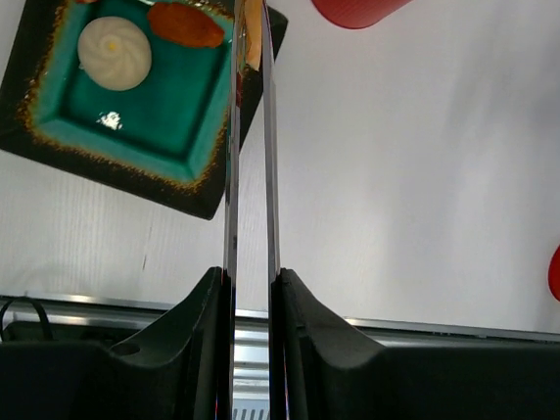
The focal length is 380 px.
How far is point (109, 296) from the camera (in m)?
0.393
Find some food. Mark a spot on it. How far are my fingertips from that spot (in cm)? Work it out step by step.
Where the fingertips would meet: pixel (255, 276), depth ≈ 14.9 cm
Food: pixel (114, 47), depth ≈ 30.8 cm
Ahead = object depth - fingertip depth = 30.8 - 14.9 = 15.9 cm
Right of the fingertips ≈ -11.7 cm
Down from the fingertips ≈ -16.5 cm
Total distance = sqrt(ahead^2 + right^2 + down^2) = sqrt(15.9^2 + (-11.7)^2 + (-16.5)^2) = 25.7 cm
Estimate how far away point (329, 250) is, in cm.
43.5
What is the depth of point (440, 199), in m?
0.452
